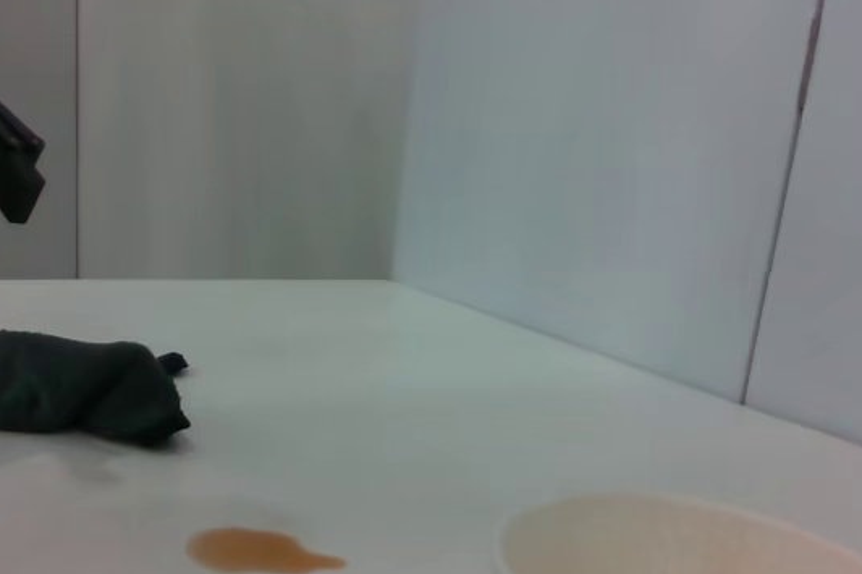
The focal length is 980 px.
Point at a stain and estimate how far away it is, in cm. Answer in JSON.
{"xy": [233, 550], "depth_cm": 34.7}
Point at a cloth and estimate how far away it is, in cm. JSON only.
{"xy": [25, 382], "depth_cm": 41.6}
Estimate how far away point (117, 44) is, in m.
1.435
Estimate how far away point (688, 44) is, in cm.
62.9
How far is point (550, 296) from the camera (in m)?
0.727
